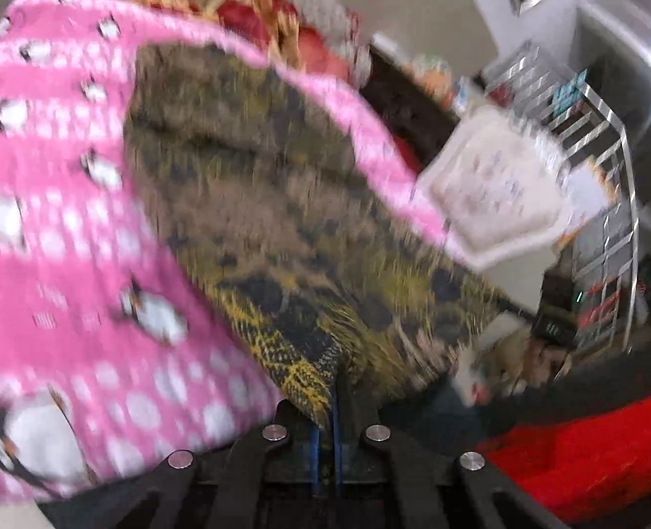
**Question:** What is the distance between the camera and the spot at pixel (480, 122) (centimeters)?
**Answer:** 83.1 cm

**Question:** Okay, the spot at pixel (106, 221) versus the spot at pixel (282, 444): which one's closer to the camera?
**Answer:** the spot at pixel (282, 444)

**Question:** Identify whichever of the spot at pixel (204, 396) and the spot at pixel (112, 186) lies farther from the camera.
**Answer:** the spot at pixel (112, 186)

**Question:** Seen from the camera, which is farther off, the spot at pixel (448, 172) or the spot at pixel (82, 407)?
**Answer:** the spot at pixel (448, 172)

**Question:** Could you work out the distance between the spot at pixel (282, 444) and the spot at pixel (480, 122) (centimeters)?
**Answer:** 106.6 cm

